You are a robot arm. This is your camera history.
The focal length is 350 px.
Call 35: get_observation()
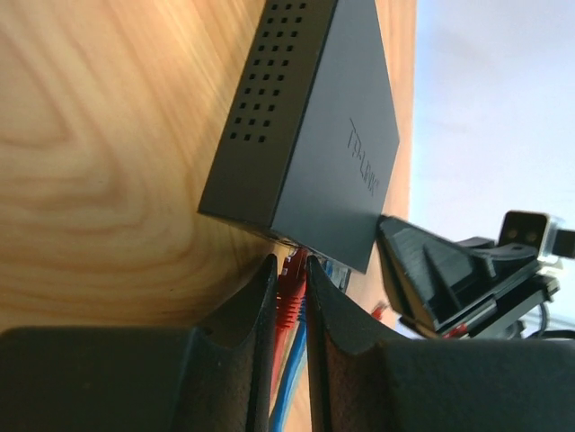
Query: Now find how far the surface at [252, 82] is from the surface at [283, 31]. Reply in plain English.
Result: approx 0.7 in
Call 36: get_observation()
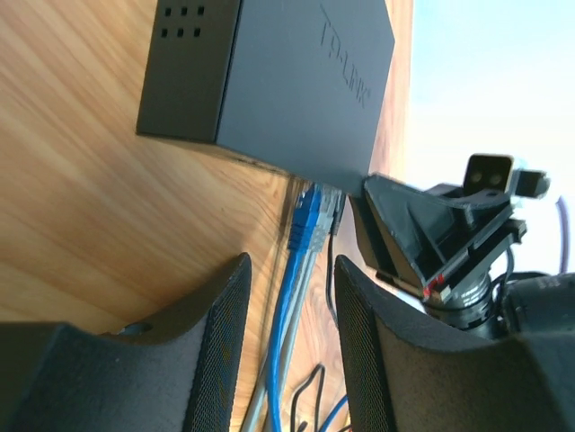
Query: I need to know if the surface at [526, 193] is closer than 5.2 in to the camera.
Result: no
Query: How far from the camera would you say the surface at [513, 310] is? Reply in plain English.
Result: It's roughly 10.7 in from the lens.
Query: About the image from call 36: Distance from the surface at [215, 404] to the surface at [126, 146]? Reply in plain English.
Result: Roughly 2.7 in in a straight line.
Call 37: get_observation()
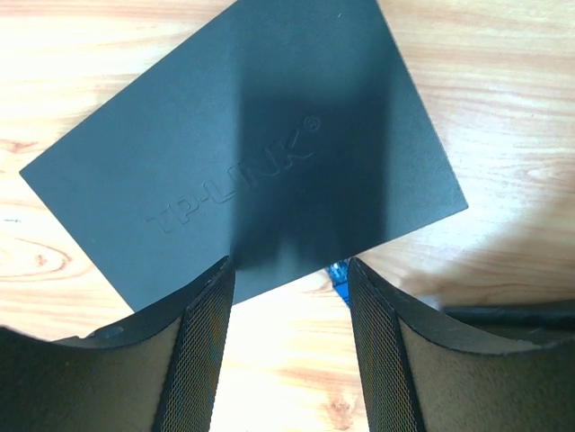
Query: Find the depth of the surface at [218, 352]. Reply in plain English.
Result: Around 4.7 in.
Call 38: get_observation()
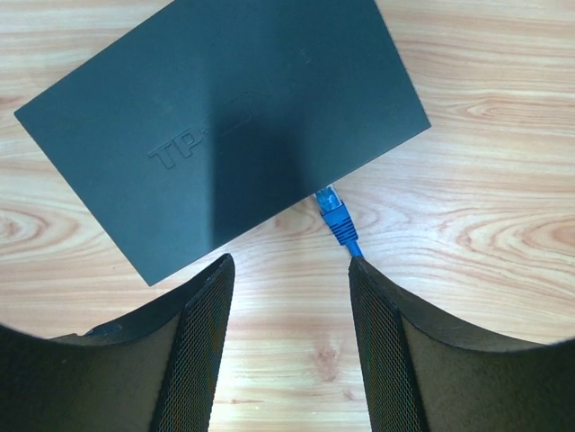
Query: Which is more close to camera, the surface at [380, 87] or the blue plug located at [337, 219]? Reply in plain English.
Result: The closer one is the surface at [380, 87].
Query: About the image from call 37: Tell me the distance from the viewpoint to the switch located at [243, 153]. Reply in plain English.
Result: Around 5.1 in.
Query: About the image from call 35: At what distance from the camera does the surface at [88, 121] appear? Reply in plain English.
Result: 2.7 in or so.
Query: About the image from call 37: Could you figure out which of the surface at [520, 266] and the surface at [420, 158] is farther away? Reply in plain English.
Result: The surface at [520, 266] is the more distant one.
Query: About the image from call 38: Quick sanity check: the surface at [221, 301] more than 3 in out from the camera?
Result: yes
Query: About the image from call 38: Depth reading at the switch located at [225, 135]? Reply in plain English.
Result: Looks like 6.1 in.
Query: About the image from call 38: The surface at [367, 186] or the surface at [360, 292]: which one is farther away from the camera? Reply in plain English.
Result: The surface at [367, 186] is deeper.
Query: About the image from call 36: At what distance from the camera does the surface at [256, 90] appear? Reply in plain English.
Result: 3.5 in, roughly.
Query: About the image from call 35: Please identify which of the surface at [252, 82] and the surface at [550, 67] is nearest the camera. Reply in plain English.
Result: Pretty sure it's the surface at [252, 82].
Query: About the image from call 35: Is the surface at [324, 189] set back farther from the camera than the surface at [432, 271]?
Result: no
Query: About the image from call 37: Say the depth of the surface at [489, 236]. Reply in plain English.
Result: I'd say 6.0 in.
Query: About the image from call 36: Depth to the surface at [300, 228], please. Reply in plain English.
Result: It's 7.2 in away.
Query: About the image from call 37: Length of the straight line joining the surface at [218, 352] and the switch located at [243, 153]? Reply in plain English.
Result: Close to 2.8 in.
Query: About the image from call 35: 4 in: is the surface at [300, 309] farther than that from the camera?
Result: yes
